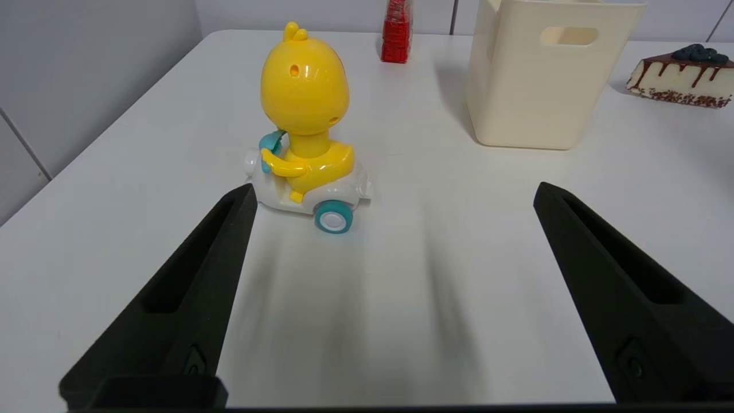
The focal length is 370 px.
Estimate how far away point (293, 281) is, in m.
0.223
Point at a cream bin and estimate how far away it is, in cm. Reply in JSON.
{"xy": [545, 86], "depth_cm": 29.4}
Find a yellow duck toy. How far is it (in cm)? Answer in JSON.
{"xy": [303, 127], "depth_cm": 21.5}
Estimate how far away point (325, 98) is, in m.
0.206
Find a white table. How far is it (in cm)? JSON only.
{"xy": [114, 171], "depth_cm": 29.9}
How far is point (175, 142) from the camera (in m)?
0.333
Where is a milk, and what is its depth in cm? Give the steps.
Position in the image: (396, 31)
Endpoints: (382, 30), (411, 32)
Size in the image = √((411 - 382)² + (32 - 30)²) = 29 px
Actual size ≈ 3.6 cm
Depth = focal length × actual size / size in the image = 370 × 3.6 / 29 = 45.9 cm
